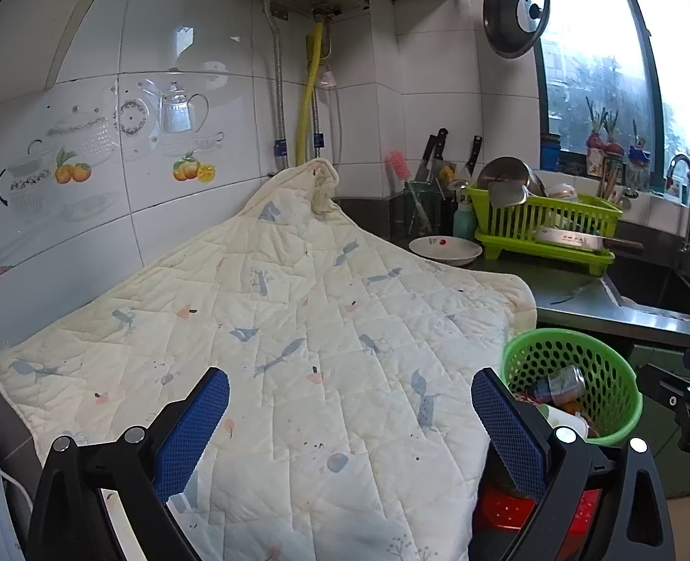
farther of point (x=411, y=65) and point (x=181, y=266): point (x=411, y=65)
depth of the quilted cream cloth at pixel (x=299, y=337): 447 mm
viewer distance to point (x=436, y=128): 904 mm
